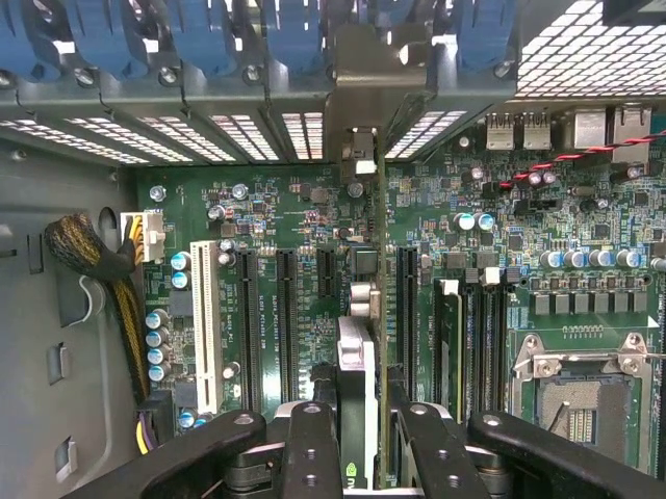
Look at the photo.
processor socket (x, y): (583, 399)
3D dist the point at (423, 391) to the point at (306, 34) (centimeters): 18.4
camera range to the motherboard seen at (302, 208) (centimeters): 21.0
